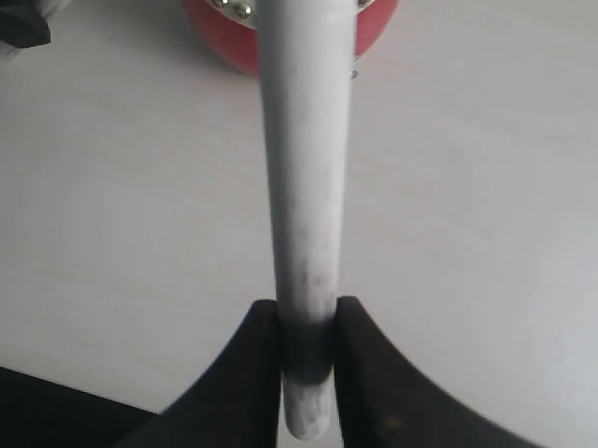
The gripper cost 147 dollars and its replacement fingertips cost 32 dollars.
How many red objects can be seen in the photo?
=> One
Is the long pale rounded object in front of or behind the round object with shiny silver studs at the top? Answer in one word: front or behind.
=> Front
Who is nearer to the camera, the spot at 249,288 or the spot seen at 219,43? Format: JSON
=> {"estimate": "spot seen at 219,43"}
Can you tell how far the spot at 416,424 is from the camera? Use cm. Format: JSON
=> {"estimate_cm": 6.5}
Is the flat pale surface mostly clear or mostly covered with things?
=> Mostly clear
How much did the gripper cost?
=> The gripper cost 147 dollars.
